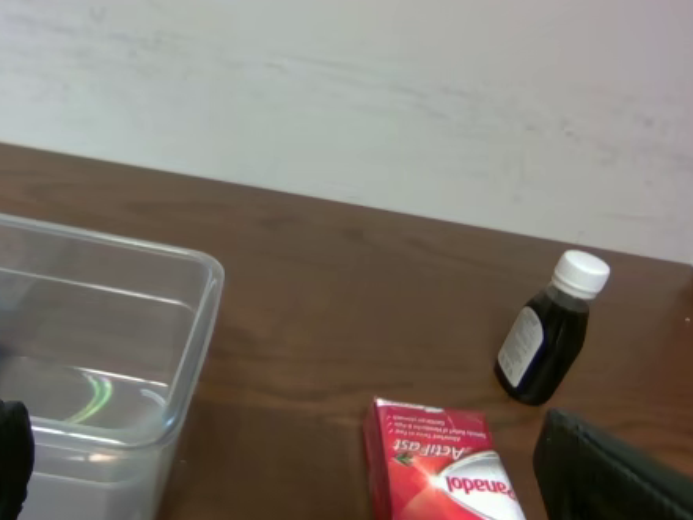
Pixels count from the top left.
What depth does the camera see point [387, 472] at (centimetres)?
25.9 centimetres
What depth does the camera see point [596, 194] at (centimetres)?
64.5 centimetres
What depth does the camera see point [10, 194] at (centimetres)?
45.7 centimetres
What depth does the camera see point [227, 236] at (centimetres)?
49.0 centimetres
What depth does the camera see point [38, 57] at (centimetres)?
50.5 centimetres
What depth does the camera see point [395, 404] at (centimetres)?
30.0 centimetres
How far away does point [627, 285] sit from the point where this was shot (centimetres)?
61.1 centimetres
What's the length of the vector from point [38, 57] to point [227, 236] (centimetres)?
28.7 centimetres
